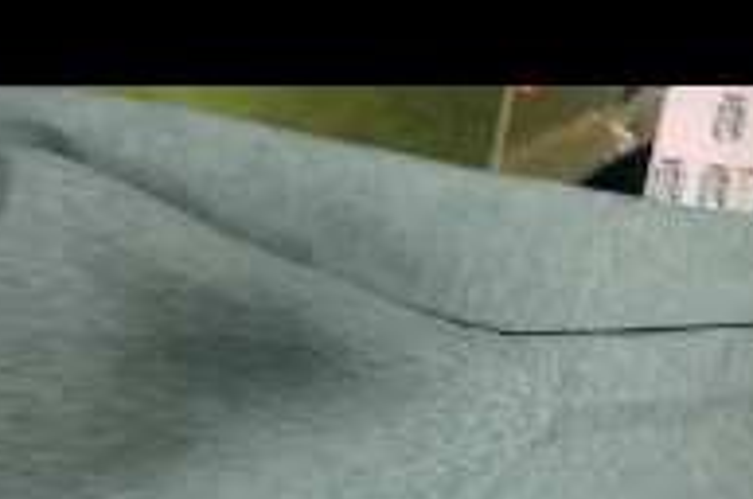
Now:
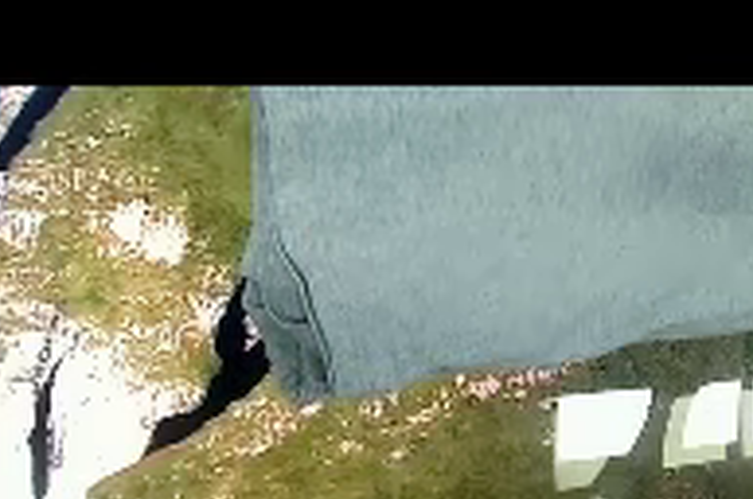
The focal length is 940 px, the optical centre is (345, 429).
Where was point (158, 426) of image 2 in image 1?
out of view
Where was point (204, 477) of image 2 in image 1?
out of view
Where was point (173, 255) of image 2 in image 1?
out of view
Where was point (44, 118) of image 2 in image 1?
out of view
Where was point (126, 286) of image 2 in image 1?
out of view
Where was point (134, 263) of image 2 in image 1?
out of view
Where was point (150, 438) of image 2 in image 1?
out of view
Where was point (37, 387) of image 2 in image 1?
out of view
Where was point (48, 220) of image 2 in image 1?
out of view
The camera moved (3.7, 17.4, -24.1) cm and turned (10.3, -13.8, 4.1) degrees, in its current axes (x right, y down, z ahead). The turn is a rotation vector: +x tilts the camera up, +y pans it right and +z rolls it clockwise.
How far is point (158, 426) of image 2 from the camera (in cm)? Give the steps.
Same point in image 1: out of view, so can't triangulate
Estimated depth ≈ 49.2 cm
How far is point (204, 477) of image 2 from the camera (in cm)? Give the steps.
Same point in image 1: out of view, so can't triangulate
Estimated depth ≈ 50.2 cm
